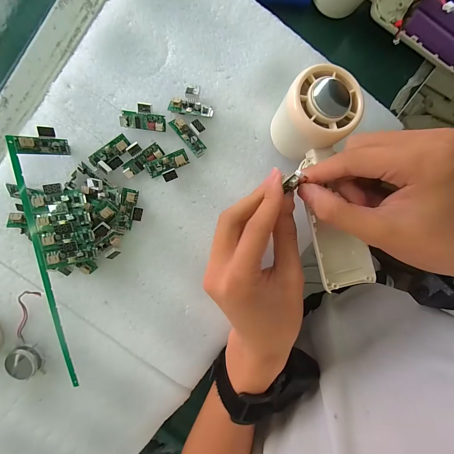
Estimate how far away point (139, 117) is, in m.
0.219
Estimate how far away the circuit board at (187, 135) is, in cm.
22.4
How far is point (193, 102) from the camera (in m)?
0.219
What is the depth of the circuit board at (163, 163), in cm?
22.5
